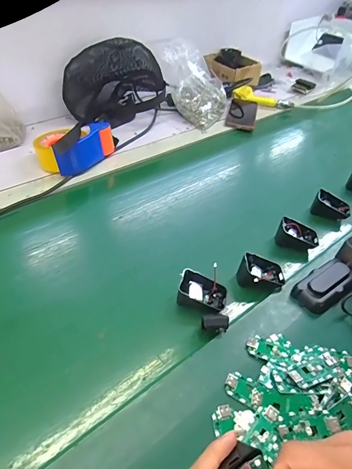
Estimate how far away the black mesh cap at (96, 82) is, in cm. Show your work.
Opposite edges: (62, 98), (156, 60)
Physical size ≈ 26.0 cm
Size in the image = √((156 − 62)² + (98 − 60)²) = 101 px
Focal length ≈ 330 px
Depth = focal length × physical size ÷ size in the image = 330 × 26.0 ÷ 101 = 85.0 cm
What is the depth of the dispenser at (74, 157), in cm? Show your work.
Opposite edges: (37, 158), (115, 141)
Physical size ≈ 16.7 cm
Size in the image = √((115 − 37)² + (158 − 141)²) = 80 px
Depth = focal length × physical size ÷ size in the image = 330 × 16.7 ÷ 80 = 68.9 cm
